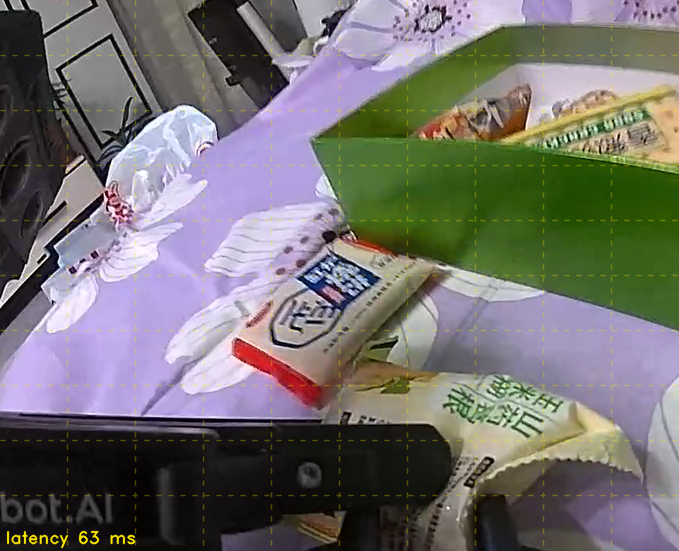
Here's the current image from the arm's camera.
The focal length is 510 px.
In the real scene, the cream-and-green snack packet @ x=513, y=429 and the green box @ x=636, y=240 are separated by 0.090 m, point to point.
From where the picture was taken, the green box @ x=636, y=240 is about 0.150 m away.
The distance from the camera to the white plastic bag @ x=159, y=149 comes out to 0.822 m.
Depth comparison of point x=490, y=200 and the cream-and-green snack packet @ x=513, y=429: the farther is point x=490, y=200.
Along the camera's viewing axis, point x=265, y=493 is 0.074 m out.
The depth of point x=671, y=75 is 0.257 m.
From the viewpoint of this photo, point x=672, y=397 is 0.137 m away.
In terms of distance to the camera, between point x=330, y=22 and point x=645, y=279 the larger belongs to point x=330, y=22.
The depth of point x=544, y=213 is 0.174 m.
